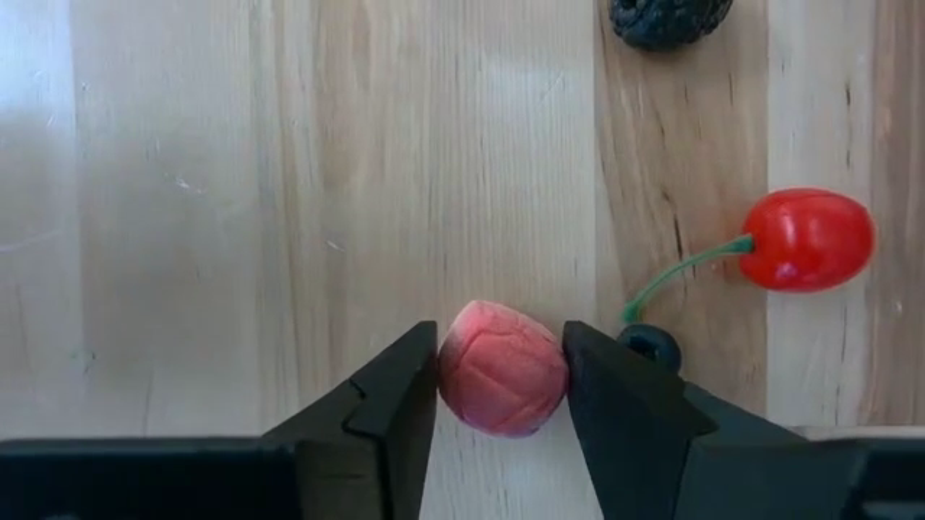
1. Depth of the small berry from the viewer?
approx. 3.8 in
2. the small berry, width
approx. 1.1 in
